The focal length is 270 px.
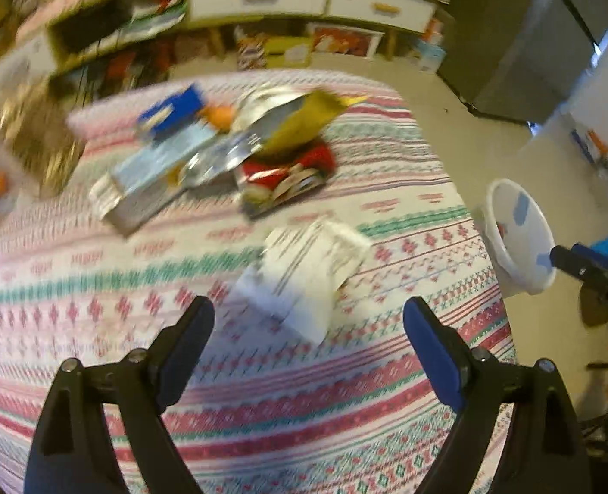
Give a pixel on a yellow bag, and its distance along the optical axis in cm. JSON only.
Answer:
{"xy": [307, 123], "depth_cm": 15.5}

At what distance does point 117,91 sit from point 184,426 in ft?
3.451

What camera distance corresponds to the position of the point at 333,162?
209 mm

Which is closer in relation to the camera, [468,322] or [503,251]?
[468,322]

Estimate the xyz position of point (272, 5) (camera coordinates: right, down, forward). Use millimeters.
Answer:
(-111, -808, 609)

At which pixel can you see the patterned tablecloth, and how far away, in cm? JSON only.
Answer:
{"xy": [104, 269], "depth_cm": 17.9}

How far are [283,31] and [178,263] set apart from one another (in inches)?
39.36

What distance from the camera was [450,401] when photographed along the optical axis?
6.3 cm

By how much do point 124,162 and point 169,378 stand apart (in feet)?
0.582

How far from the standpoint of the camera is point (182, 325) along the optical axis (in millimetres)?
87

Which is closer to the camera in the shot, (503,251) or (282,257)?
(282,257)

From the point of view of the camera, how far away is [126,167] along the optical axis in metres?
0.166

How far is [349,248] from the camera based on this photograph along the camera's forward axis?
21.8 cm

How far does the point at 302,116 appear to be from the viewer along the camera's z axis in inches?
5.85

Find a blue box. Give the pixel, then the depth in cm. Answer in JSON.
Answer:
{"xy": [169, 112], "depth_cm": 16.6}

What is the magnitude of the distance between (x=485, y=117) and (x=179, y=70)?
137.2 centimetres

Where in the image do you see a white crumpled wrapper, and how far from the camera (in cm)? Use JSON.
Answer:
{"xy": [307, 269], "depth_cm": 19.1}

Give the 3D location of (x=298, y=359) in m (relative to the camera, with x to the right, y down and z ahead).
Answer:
(-0.004, 0.084, 0.184)

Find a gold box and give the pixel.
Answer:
(44, 153)

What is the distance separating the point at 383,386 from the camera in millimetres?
182

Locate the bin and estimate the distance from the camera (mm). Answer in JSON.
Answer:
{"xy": [522, 235], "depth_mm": 362}

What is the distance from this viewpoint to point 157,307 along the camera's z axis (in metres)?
0.181

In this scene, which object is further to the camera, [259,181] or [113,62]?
[113,62]
